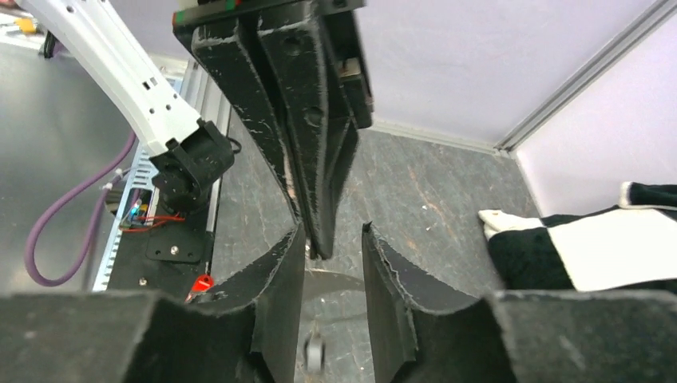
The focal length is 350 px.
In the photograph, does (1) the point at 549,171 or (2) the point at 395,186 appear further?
(1) the point at 549,171

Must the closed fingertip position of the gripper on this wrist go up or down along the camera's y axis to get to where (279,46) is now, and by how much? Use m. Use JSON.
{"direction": "up", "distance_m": 0.073}

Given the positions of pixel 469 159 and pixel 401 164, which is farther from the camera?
pixel 469 159

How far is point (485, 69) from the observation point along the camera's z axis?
0.735 m

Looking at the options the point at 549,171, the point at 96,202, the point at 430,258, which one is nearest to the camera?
the point at 96,202

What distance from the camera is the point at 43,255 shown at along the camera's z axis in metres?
0.413

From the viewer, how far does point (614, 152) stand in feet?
2.260

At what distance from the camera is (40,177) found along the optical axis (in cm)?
45.9

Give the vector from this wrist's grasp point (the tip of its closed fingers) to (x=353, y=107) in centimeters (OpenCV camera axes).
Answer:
(1.1, -6.5, 4.5)

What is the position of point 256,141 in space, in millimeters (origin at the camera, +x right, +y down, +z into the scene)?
(-38, -24, 165)

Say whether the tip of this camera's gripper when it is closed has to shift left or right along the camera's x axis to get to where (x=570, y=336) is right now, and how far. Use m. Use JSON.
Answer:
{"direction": "right", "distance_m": 0.022}

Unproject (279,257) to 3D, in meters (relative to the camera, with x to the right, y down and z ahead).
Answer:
(-0.017, 0.019, 0.103)

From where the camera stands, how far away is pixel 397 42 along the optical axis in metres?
0.668

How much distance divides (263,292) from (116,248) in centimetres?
45.7

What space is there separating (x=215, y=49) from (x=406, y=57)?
63.5 cm

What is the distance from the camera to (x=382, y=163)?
2.305 ft

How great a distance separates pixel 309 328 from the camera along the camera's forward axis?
0.477 meters

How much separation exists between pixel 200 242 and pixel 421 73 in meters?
0.554

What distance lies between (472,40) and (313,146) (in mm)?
645

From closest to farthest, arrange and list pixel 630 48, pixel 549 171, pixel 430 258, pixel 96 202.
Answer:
pixel 96 202 → pixel 430 258 → pixel 630 48 → pixel 549 171

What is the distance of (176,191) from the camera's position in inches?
16.34

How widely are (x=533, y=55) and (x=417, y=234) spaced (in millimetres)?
454

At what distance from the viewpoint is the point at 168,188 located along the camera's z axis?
0.418 meters

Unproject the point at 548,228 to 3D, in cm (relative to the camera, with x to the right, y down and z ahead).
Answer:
(36.6, 6.2, 59.2)

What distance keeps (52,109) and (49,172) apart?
0.117 metres

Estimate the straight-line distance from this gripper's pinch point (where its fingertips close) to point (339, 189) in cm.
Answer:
6.0

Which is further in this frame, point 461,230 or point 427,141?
point 427,141
